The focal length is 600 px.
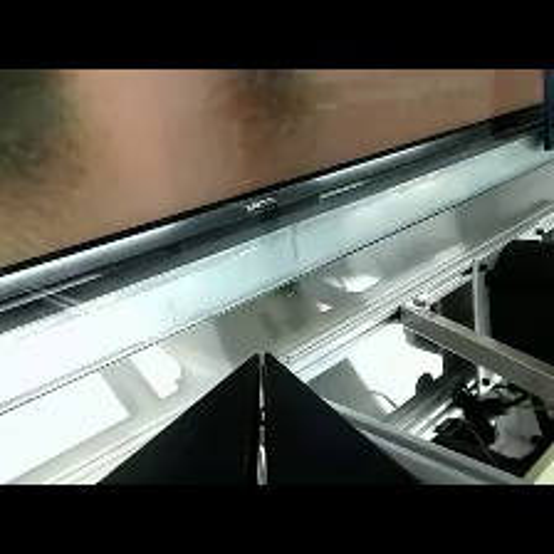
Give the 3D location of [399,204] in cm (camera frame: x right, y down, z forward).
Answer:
(12.2, -7.2, 51.4)

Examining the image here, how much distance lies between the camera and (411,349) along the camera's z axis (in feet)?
1.821

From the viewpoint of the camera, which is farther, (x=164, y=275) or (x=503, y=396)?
(x=503, y=396)

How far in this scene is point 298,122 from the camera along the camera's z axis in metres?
0.436

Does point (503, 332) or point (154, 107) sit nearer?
point (154, 107)

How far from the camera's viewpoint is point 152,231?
374 millimetres

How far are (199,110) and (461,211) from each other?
31.5 cm

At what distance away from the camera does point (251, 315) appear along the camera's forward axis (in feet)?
1.382

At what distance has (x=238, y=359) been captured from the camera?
42.0 cm

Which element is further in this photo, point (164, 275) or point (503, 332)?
point (503, 332)

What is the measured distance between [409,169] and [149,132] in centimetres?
26.7

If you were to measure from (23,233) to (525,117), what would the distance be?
559mm

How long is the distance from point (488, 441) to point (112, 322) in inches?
16.14

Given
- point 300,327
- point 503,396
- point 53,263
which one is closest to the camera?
point 53,263

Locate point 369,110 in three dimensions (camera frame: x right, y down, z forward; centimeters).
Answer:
(9.1, -14.5, 48.6)

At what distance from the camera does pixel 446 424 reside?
58.8 cm

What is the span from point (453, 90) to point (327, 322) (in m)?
0.260

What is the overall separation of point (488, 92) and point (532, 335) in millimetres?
245

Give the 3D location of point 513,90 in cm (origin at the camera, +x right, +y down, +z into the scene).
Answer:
(26.9, -20.7, 62.6)

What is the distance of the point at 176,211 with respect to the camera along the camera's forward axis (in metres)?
0.385

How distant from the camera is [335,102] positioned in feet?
1.503

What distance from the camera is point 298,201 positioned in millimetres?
452

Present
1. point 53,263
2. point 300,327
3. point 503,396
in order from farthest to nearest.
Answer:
point 503,396 > point 300,327 > point 53,263
